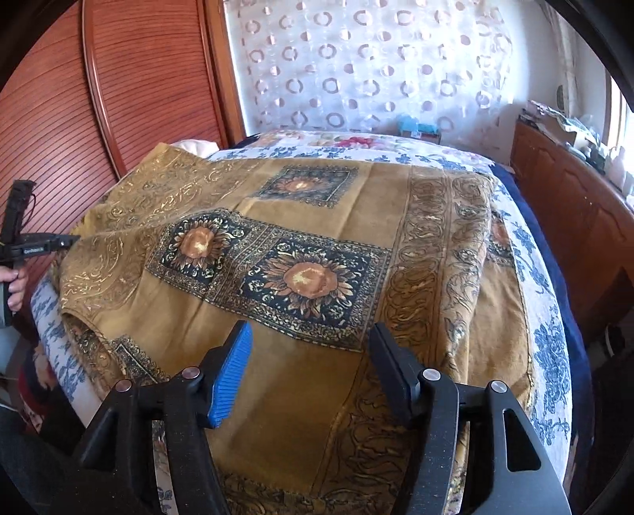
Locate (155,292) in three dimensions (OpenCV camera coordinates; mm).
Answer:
(-131, 25, 175)

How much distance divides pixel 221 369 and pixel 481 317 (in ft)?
0.516

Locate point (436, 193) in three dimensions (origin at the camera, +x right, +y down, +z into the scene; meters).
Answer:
(0.116, -0.064, 0.199)

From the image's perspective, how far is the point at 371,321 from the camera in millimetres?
132

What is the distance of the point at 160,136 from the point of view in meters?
0.824

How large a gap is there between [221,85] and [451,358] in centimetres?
151.5

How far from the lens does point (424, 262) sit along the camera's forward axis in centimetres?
15.5

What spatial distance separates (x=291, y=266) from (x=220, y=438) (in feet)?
0.388

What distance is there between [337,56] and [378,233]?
2.025m

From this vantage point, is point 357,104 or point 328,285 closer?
point 328,285

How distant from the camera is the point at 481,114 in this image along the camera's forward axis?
1290mm

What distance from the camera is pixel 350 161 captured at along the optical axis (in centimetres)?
29.2

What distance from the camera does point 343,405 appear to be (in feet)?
0.321

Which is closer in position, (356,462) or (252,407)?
(356,462)

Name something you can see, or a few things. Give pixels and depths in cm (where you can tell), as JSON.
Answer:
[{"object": "mustard cloth", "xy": [301, 237], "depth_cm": 19.3}, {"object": "bed", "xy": [550, 316]}]

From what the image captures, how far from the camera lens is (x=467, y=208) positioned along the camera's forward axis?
18.1cm

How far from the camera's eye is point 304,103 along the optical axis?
5.914 ft

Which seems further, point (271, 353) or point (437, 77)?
point (437, 77)
